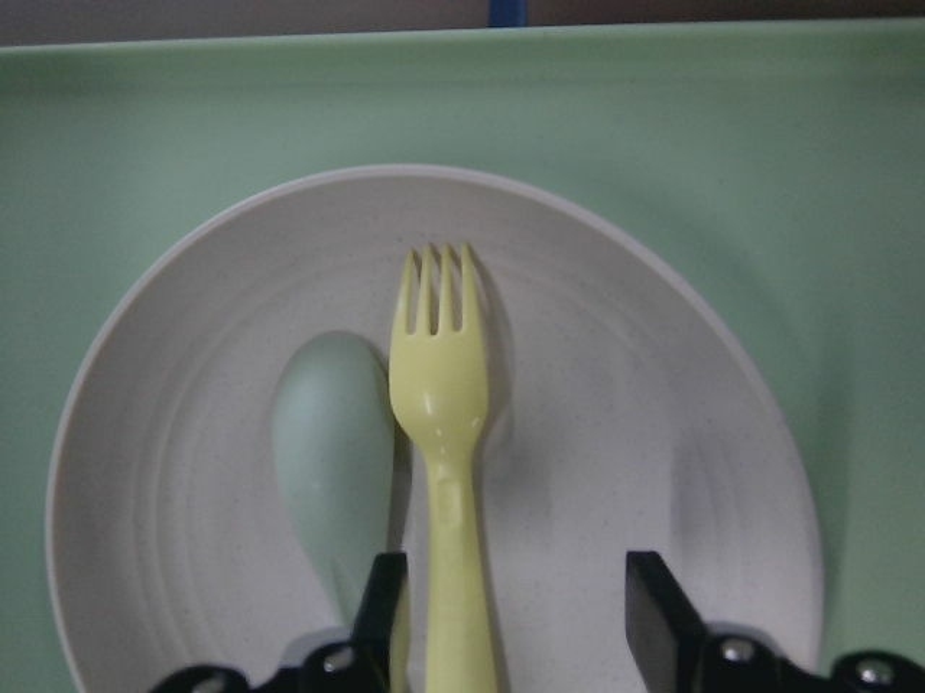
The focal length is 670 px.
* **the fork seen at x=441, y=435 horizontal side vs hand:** Left.
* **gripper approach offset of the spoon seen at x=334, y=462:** 2.2 cm.
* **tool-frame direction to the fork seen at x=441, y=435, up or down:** Up.
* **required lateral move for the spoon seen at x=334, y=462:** Left.
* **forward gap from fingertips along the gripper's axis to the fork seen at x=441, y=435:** 1.7 cm.
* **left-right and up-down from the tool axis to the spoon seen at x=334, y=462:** Left: 4.7 cm; up: 2.5 cm.
